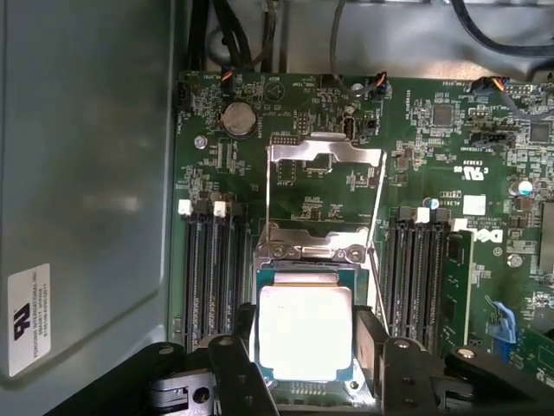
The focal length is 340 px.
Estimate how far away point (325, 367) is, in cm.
15.3
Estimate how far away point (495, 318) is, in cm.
20.7
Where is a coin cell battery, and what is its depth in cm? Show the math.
Pixel: (238, 117)
Endpoints: (231, 103), (247, 136)
Apparent size = √((247 - 231)² + (136 - 103)²) = 37 px
Physical size ≈ 2.2 cm
Distance = focal length · physical size / apparent size = 340 · 2.2 / 37 = 20.2 cm
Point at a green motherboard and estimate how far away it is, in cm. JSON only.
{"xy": [433, 157], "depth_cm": 20.5}
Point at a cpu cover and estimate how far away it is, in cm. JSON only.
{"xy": [324, 149], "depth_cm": 17.5}
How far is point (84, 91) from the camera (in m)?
0.12
